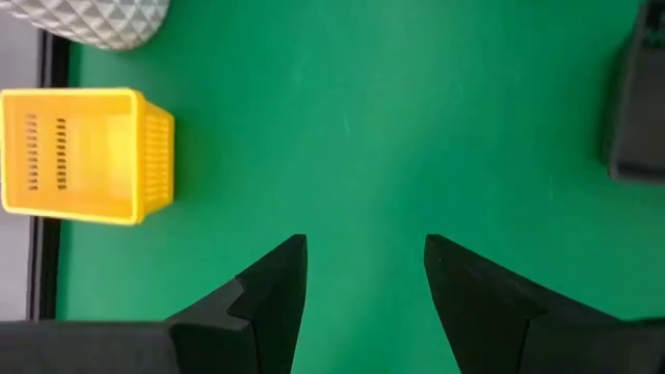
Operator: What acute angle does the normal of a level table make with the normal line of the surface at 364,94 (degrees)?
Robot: Approx. 0°.
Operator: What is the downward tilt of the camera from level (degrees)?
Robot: Approx. 75°.
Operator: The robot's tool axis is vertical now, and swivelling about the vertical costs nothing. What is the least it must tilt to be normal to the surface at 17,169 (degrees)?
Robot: Approx. 86°.
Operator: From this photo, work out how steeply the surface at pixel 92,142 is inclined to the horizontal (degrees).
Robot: Approx. 6°.
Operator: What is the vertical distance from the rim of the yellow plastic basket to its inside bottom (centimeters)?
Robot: Approx. 5.8 centimetres.
